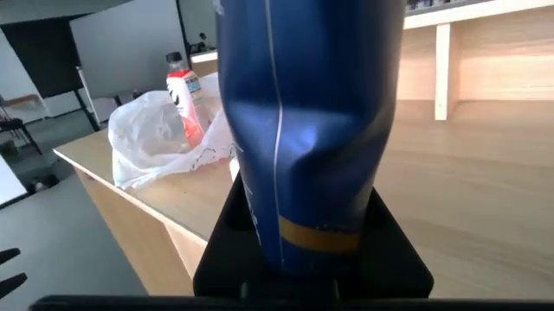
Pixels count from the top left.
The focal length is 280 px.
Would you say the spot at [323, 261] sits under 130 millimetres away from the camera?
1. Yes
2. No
1
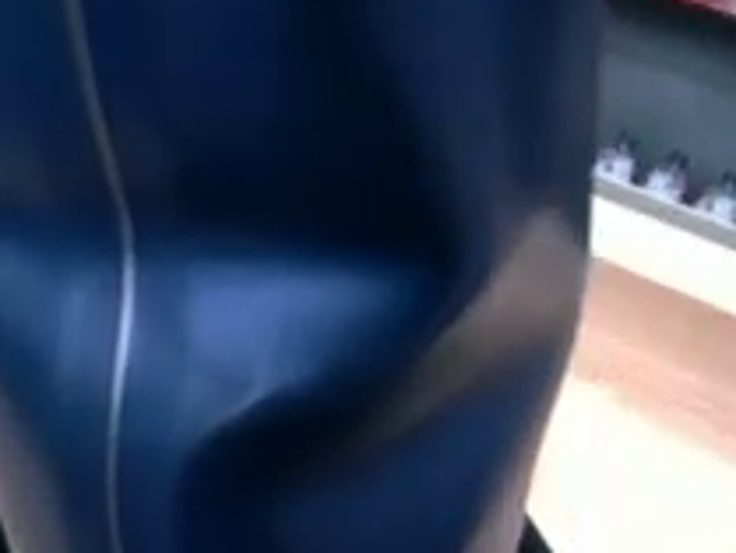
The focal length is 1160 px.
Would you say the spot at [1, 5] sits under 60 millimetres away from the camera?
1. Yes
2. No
1
